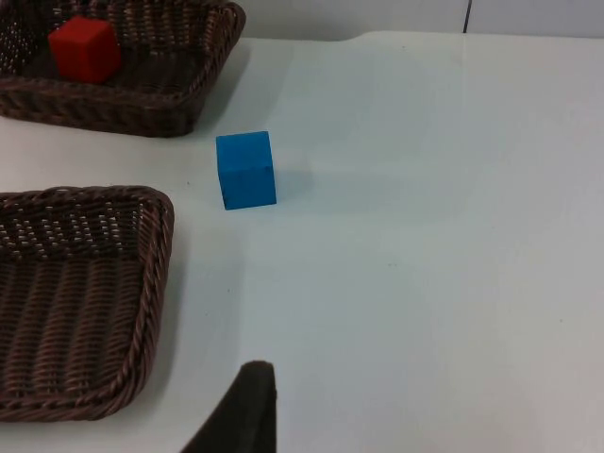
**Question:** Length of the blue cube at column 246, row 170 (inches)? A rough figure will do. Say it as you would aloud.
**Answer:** three inches

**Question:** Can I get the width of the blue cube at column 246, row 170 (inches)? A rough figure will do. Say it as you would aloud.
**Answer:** two inches

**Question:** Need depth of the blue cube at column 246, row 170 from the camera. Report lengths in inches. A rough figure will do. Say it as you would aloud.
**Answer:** twenty inches

